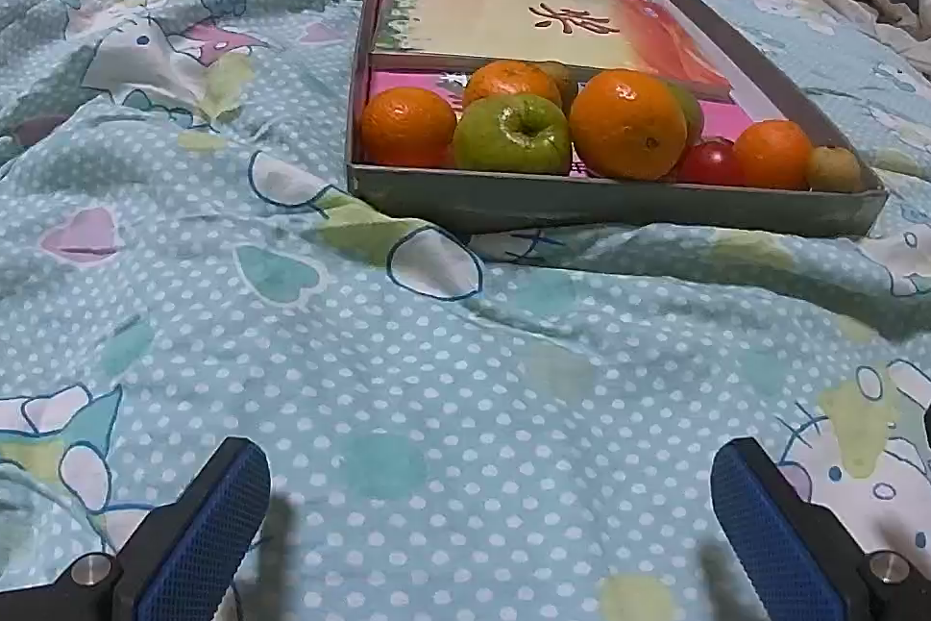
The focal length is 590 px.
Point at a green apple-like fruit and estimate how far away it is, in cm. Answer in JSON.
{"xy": [502, 134], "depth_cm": 18.6}
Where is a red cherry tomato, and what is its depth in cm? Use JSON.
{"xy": [711, 160], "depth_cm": 22.0}
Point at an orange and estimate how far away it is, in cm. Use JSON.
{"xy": [625, 116], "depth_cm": 18.1}
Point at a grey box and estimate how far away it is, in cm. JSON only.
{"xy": [465, 203], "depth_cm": 19.0}
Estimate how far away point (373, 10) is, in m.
0.31
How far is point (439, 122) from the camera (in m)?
0.21
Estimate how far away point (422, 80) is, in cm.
28.6
